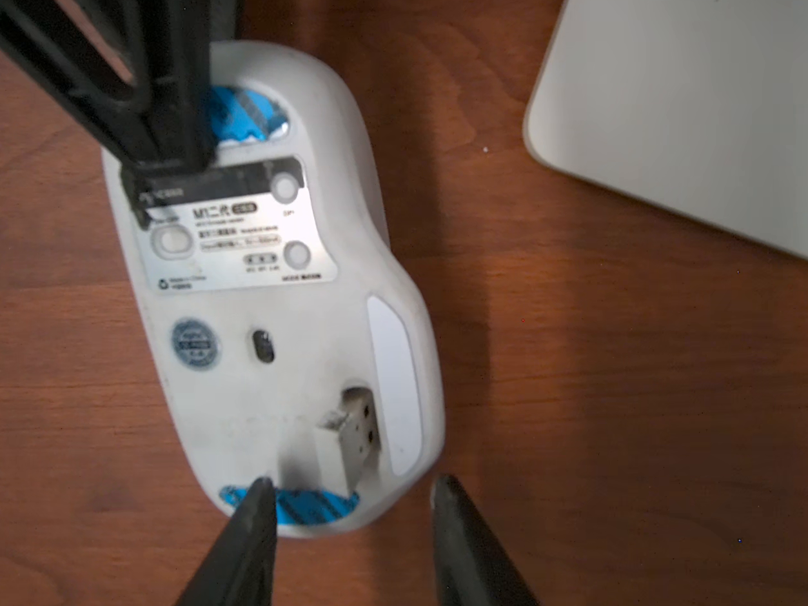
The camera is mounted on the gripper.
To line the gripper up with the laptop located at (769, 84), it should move 10.0 cm to the right and 7.6 cm up.
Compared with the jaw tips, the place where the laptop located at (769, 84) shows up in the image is higher.
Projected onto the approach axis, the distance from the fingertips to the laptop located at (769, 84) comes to 5.2 cm.
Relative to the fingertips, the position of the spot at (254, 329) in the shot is higher.
